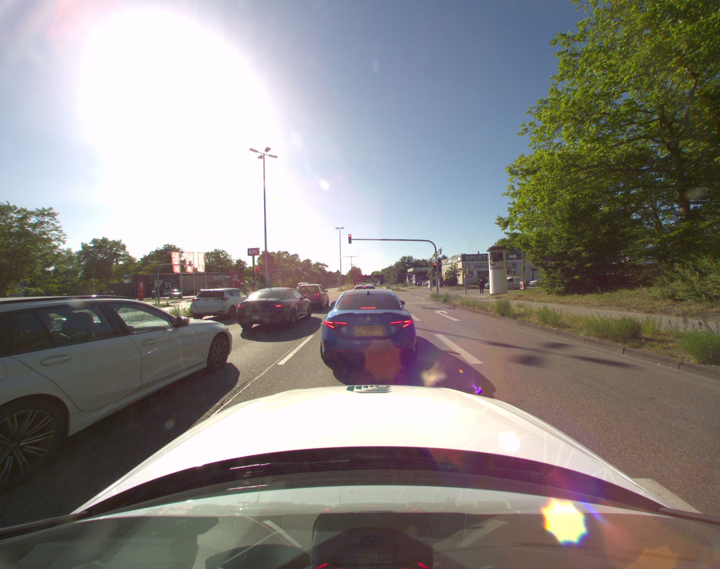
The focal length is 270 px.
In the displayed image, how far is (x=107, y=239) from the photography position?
262 ft

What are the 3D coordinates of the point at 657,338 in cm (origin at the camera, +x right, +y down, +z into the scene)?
(638, 120, 588)

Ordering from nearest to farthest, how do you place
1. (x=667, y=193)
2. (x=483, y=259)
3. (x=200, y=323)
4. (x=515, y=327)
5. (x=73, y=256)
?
(x=200, y=323), (x=515, y=327), (x=667, y=193), (x=73, y=256), (x=483, y=259)

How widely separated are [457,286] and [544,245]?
33532mm

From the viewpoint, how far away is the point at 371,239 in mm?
24700

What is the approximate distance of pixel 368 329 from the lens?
4734mm

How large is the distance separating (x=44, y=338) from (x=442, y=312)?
13.7 meters

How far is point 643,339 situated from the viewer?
19.5 ft

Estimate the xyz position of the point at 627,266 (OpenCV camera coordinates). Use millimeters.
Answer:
(13049, -795, 13420)

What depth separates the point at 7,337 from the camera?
2138mm

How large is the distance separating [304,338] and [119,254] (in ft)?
323

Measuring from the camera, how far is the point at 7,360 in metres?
2.12

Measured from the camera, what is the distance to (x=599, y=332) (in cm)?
651

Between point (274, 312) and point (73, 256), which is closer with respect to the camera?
point (274, 312)

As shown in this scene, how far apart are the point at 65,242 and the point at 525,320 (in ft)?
110

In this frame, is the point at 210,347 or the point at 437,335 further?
the point at 437,335

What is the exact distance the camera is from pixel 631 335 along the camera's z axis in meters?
6.15

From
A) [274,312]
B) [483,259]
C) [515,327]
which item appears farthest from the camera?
[483,259]

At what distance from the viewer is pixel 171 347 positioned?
3.70 metres

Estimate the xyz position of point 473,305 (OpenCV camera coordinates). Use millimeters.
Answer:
(5820, 1215, 14495)

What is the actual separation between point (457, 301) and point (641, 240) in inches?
371

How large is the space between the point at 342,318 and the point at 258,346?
3.12 metres
